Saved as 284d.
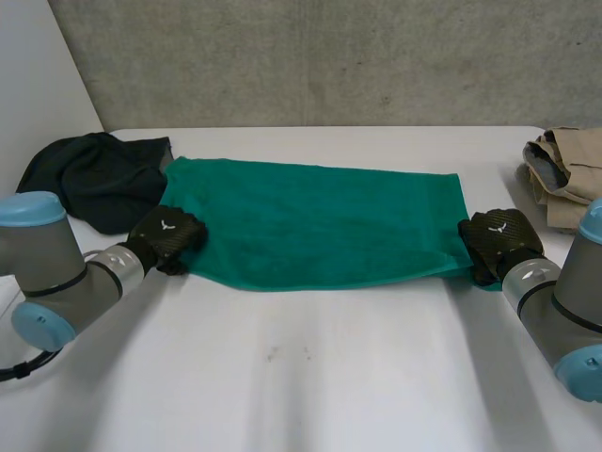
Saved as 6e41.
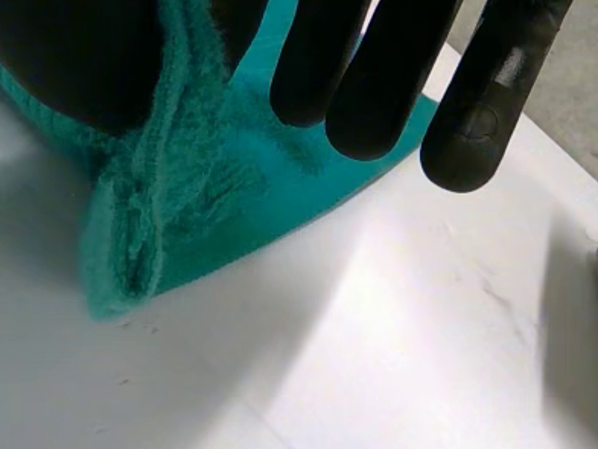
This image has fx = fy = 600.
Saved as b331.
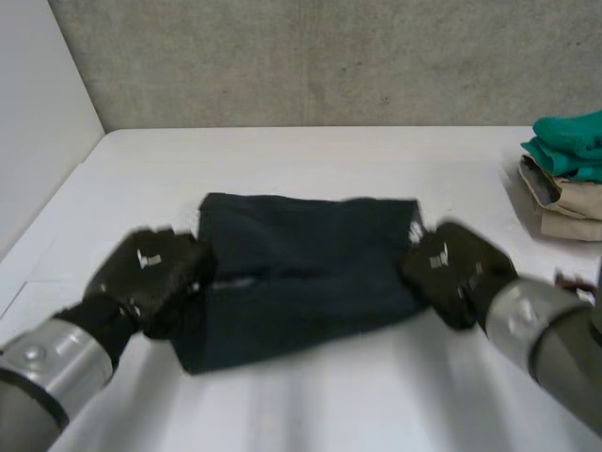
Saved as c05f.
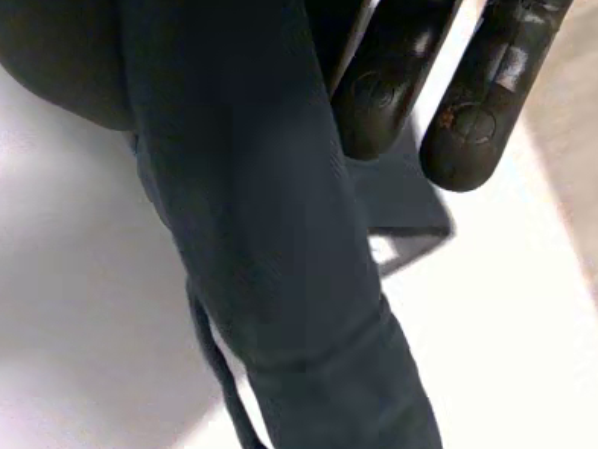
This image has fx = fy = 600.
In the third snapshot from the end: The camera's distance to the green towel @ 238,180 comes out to 0.214 metres.
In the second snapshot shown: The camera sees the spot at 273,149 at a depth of 0.243 metres.
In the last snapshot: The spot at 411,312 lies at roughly 0.417 metres from the camera.
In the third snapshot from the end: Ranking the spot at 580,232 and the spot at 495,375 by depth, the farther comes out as the spot at 580,232.
